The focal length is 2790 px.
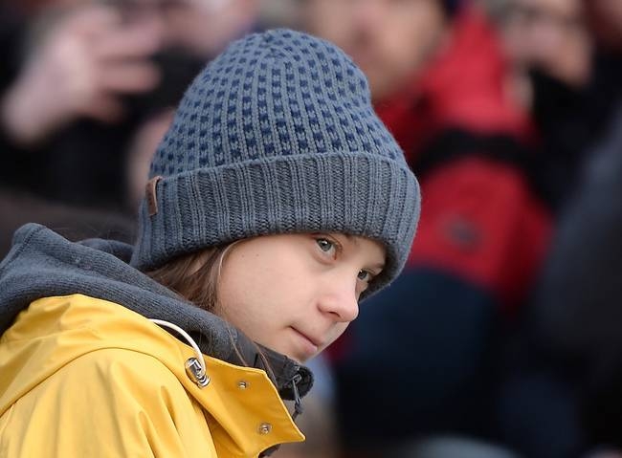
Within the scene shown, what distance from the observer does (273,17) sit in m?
13.2

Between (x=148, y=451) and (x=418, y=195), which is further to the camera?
(x=418, y=195)

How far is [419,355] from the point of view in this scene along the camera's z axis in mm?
9164

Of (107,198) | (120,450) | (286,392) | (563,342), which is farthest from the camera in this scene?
(107,198)

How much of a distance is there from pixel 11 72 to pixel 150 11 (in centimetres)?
81

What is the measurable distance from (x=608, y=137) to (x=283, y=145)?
4.70 m

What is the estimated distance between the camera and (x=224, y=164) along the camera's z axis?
476cm

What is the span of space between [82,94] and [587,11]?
6.50ft

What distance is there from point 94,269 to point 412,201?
2.09ft

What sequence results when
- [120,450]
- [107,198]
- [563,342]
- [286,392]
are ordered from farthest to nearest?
[107,198]
[563,342]
[286,392]
[120,450]

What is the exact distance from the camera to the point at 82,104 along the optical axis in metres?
10.8

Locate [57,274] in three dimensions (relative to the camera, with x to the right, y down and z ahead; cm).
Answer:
(-41, 7, 456)

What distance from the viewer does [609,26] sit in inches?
414

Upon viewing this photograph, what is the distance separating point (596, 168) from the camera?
29.2ft

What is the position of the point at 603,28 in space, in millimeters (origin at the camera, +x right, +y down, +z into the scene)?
(1106, -761, 10570)

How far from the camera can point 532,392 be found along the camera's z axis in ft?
29.5

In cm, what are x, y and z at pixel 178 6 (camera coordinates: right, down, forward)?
(-55, -93, 1167)

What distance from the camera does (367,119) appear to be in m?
4.90

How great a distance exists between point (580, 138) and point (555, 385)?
148 cm

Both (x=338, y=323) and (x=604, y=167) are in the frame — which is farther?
(x=604, y=167)

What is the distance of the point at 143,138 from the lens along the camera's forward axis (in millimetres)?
10383

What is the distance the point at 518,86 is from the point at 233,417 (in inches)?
267

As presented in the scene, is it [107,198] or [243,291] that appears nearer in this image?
[243,291]
